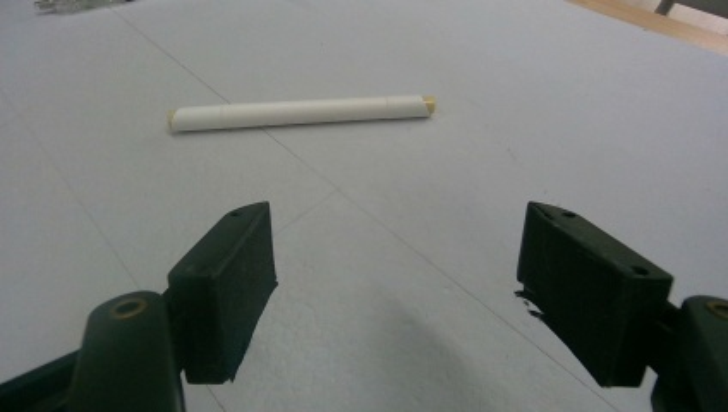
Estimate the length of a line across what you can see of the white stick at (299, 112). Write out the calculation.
Physical span ≈ 14.8 cm
Edges: (168, 120), (436, 104)
Span in the image = √((436 − 168)² + (120 − 104)²) = 268 px
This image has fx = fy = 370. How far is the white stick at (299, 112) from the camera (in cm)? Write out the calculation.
Depth = focal length × physical span ÷ span in the image = 370 × 14.8 ÷ 268 = 20.4 cm
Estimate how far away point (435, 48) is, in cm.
27.2
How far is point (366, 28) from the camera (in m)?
0.287
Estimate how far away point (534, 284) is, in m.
0.094
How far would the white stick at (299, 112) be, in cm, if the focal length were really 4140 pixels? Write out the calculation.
Depth = focal length × physical span ÷ span in the image = 4140 × 14.8 ÷ 268 = 228.6 cm
